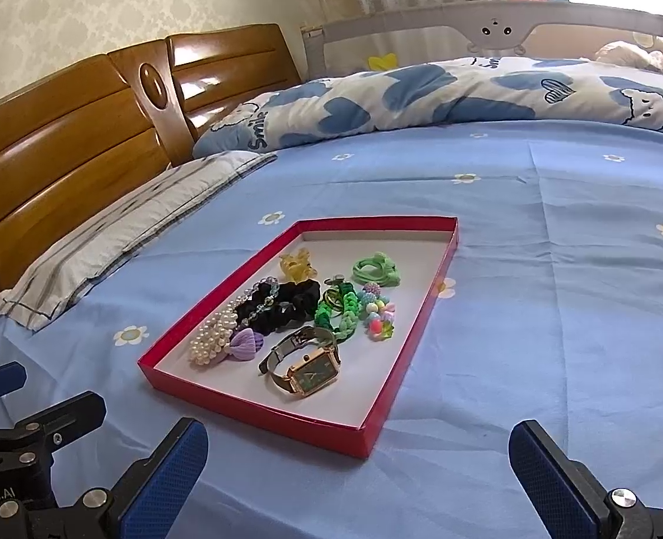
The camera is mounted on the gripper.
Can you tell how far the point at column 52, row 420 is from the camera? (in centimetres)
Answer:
11.2 cm
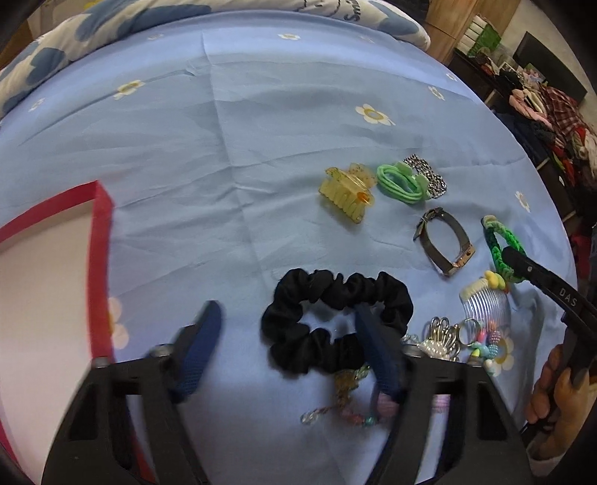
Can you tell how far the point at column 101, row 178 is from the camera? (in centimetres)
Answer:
14.8 cm
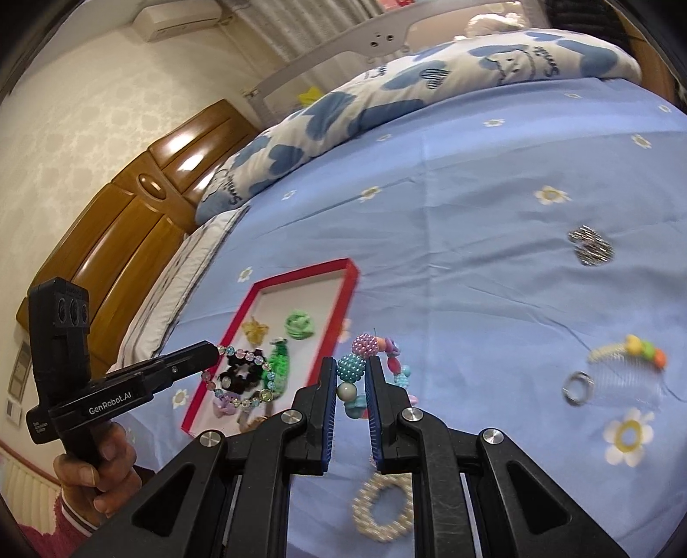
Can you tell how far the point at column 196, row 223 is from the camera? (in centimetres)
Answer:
104.8 cm
